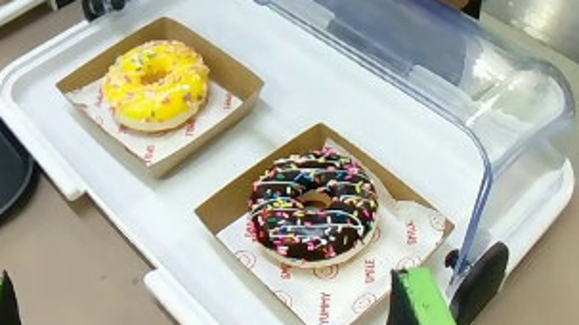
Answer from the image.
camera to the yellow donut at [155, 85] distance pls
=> 586 mm
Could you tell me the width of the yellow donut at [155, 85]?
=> 92 mm
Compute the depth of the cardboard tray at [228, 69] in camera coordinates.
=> 601 mm
